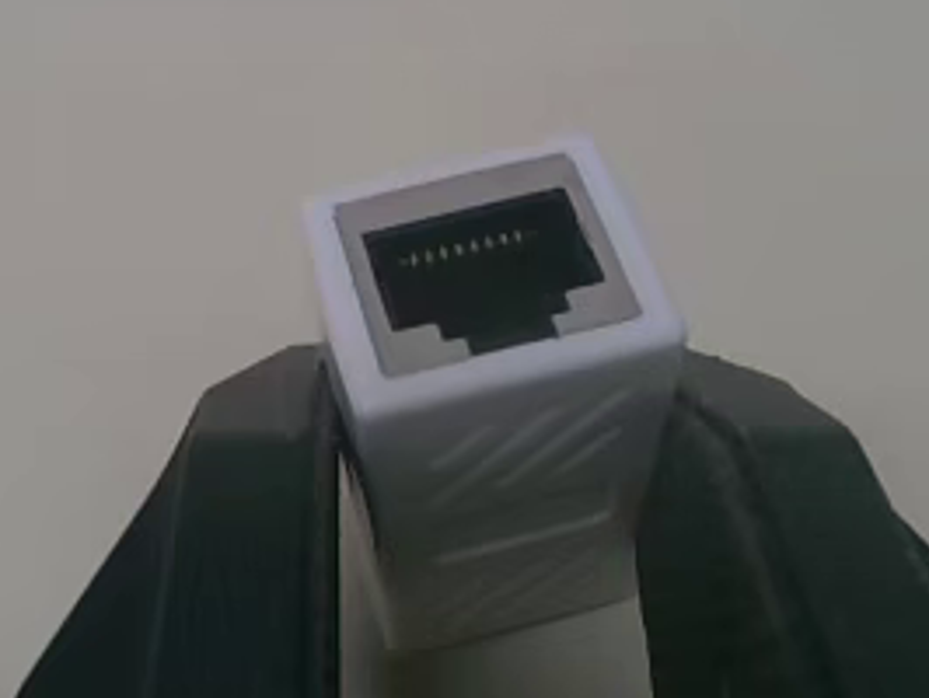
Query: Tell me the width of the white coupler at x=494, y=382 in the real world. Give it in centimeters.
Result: Close to 2.1 cm.
